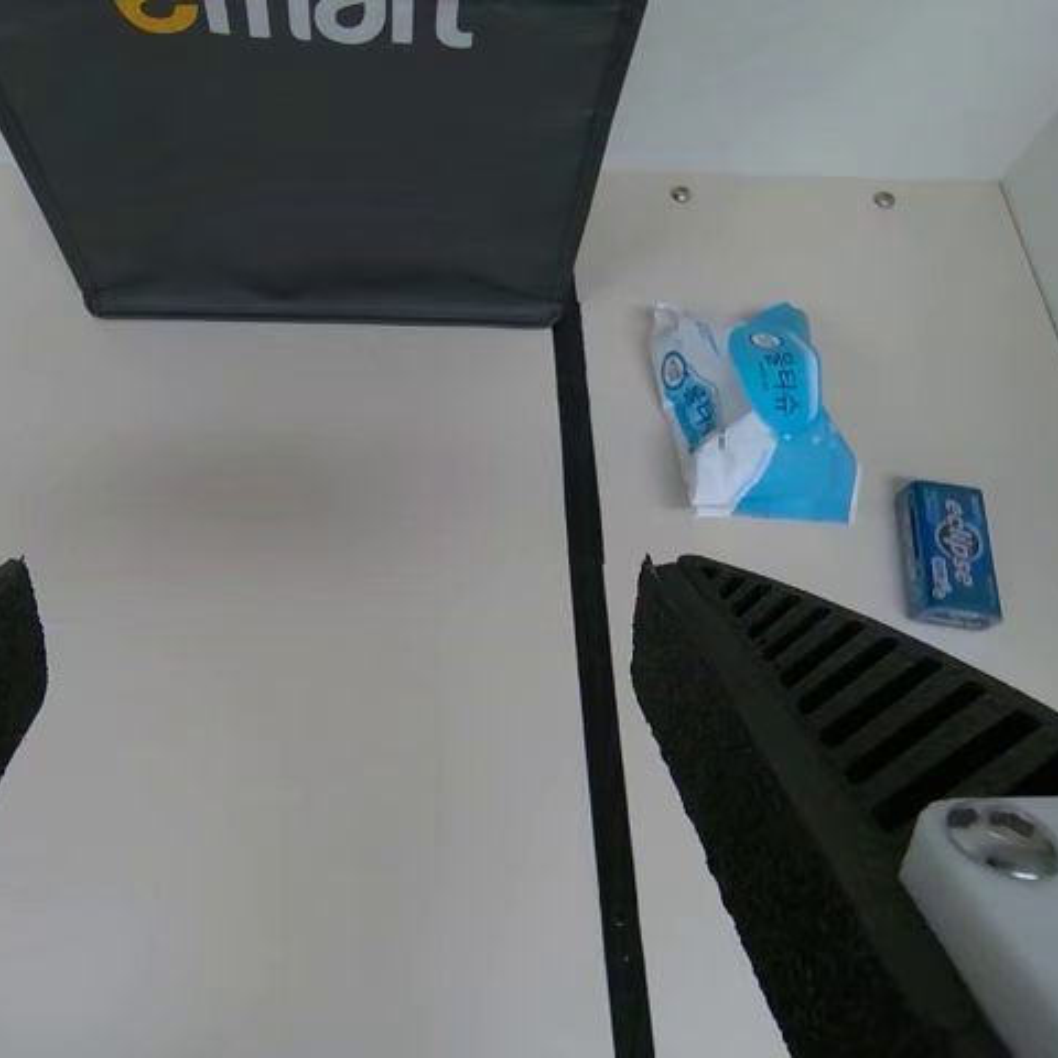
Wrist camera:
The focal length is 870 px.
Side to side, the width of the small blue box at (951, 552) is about 44 millimeters.
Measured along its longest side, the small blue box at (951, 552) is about 81 millimeters.
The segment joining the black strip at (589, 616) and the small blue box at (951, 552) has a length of 196 millimeters.
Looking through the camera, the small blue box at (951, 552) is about 456 millimeters away.
